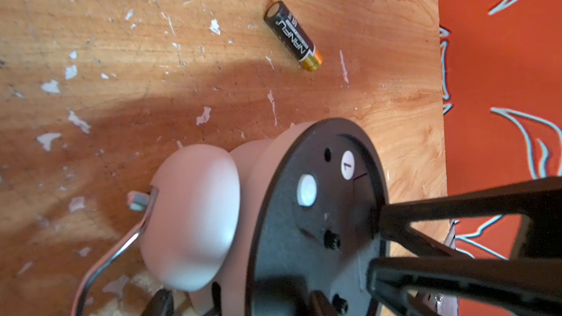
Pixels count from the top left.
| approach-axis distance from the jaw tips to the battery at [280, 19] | 11.0 cm. |
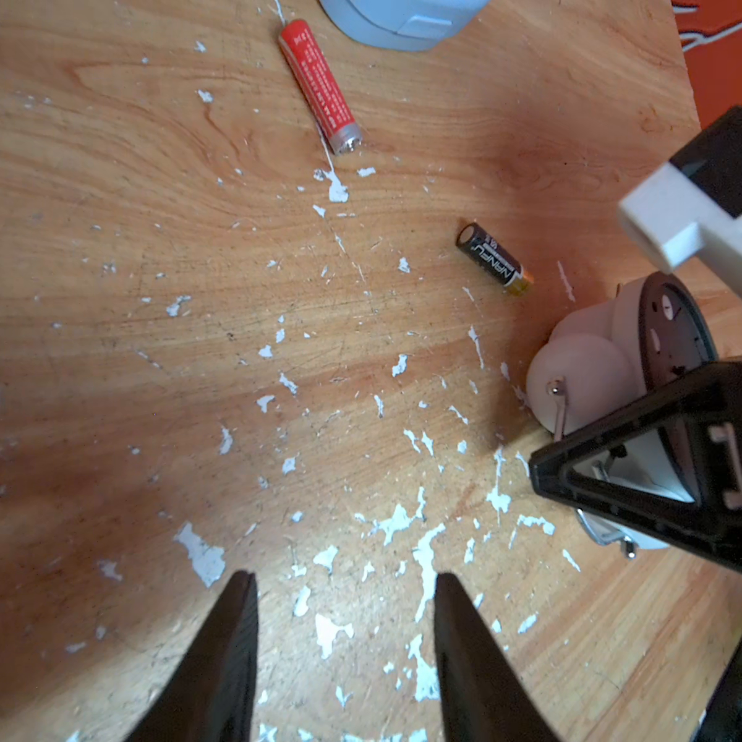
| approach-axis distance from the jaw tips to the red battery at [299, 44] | 13.7 cm. |
